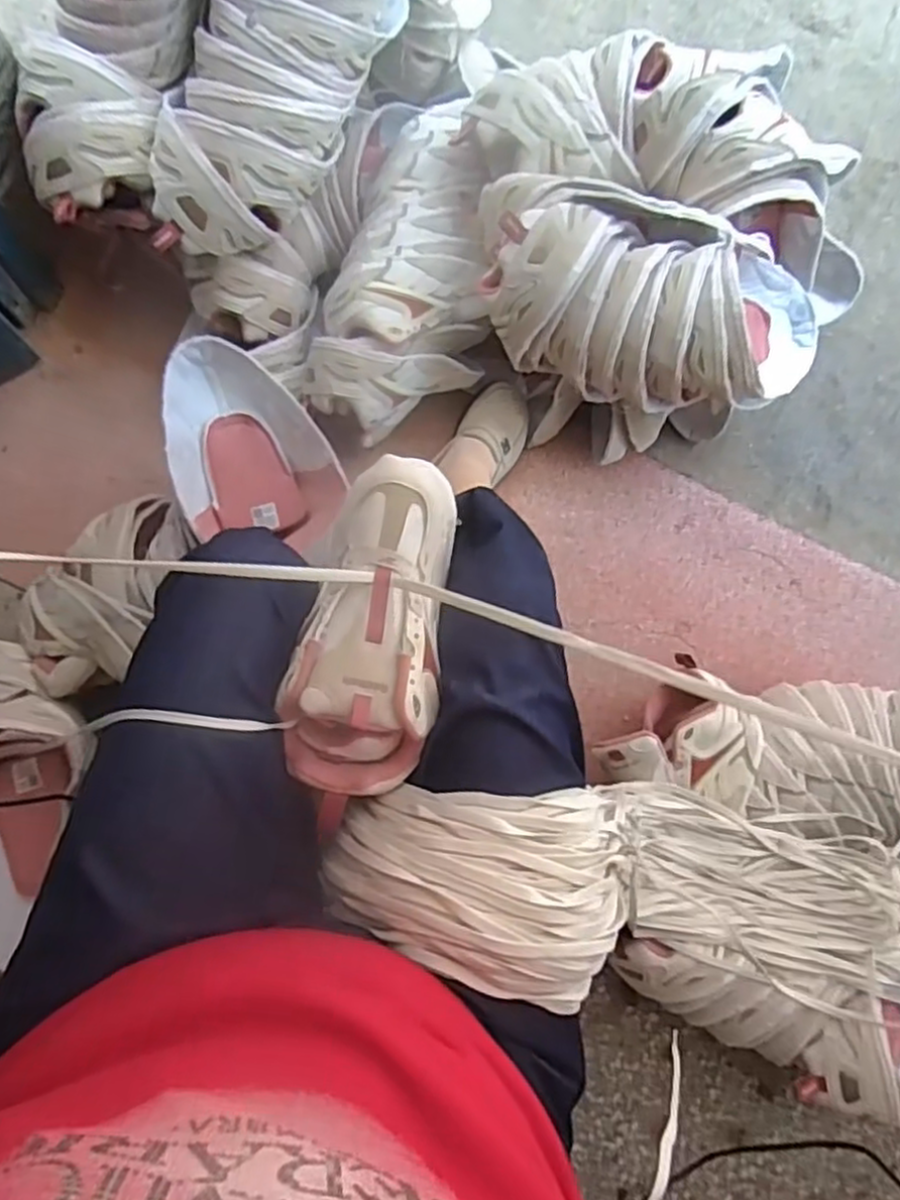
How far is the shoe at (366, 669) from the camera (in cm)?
51.2
